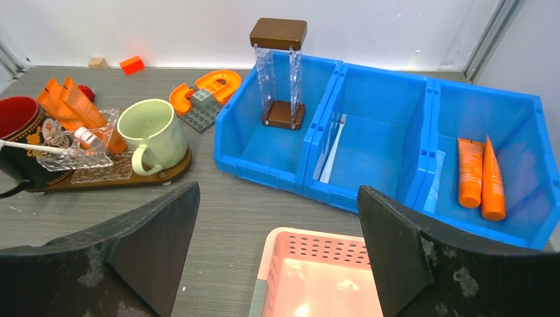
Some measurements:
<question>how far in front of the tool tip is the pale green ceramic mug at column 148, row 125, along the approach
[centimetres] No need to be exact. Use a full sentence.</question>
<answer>Along where the gripper points, the separation between its tips and the pale green ceramic mug at column 148, row 125 is 27 centimetres.</answer>
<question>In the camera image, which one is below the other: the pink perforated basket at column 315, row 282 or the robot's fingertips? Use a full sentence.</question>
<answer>The pink perforated basket at column 315, row 282 appears below the robot's fingertips in the camera image.</answer>
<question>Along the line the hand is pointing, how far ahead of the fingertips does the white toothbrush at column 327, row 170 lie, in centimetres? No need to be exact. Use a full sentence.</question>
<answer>Only counting the approach direction, the white toothbrush at column 327, row 170 is forward of the fingertip plane by 22 centimetres.</answer>
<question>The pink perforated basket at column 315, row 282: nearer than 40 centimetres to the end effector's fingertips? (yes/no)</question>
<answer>yes</answer>
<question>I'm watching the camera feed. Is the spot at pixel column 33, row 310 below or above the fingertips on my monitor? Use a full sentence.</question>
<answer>In the picture, the spot at pixel column 33, row 310 is below the fingertips.</answer>
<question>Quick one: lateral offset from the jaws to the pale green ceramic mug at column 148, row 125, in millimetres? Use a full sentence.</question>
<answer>I need to move sideways to line up with the pale green ceramic mug at column 148, row 125, and the move is 224 millimetres left.</answer>
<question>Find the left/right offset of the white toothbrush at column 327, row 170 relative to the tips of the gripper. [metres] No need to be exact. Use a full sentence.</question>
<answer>The lateral shift required before the jaws line up with the white toothbrush at column 327, row 170 is 0.08 metres right.</answer>
